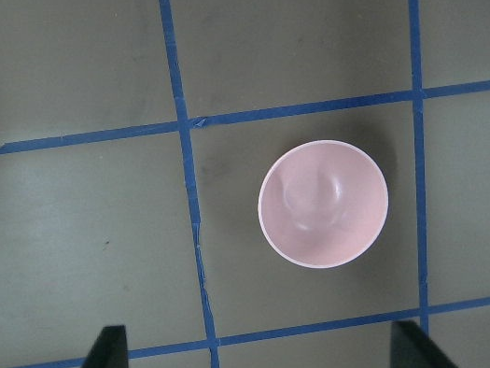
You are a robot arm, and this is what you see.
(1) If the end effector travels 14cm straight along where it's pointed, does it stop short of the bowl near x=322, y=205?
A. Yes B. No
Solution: A
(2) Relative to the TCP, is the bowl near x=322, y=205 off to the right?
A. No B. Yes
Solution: B
